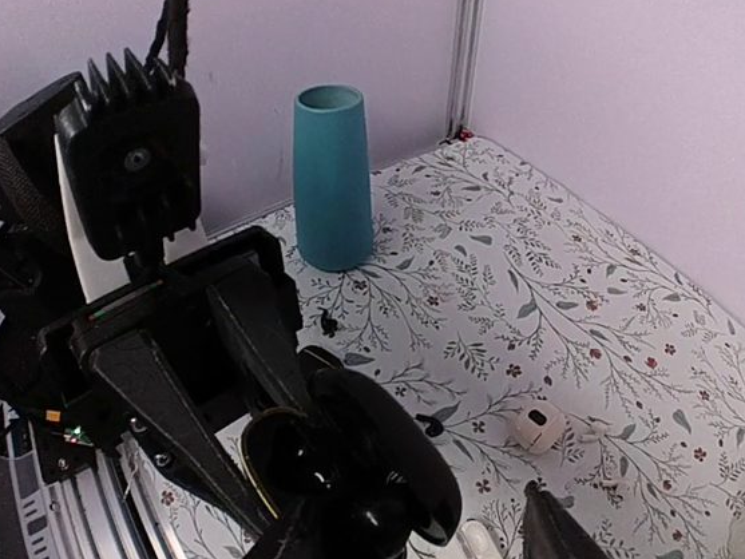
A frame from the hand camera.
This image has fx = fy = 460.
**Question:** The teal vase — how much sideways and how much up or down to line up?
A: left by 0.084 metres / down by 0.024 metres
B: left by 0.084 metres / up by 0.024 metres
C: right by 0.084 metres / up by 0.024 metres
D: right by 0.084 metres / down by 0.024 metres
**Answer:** B: left by 0.084 metres / up by 0.024 metres

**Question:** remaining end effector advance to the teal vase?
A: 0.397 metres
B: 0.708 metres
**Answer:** A: 0.397 metres

